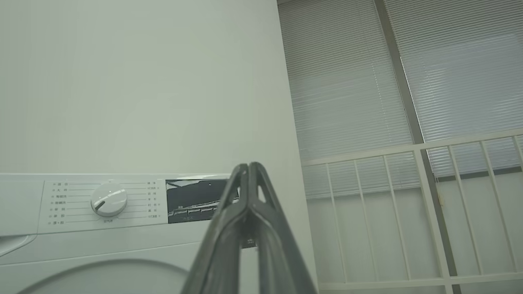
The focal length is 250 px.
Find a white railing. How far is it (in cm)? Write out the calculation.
Location: (445, 281)
Opposite edges: (441, 140), (462, 283)
Apparent size = √((462 - 441)² + (283 - 140)²) = 145 px
Actual size ≈ 85.3 cm
Distance = focal length × actual size / apparent size = 250 × 85.3 / 145 = 147.1 cm
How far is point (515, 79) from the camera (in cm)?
145.2
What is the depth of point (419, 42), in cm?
164.6
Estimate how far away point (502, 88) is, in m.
1.471
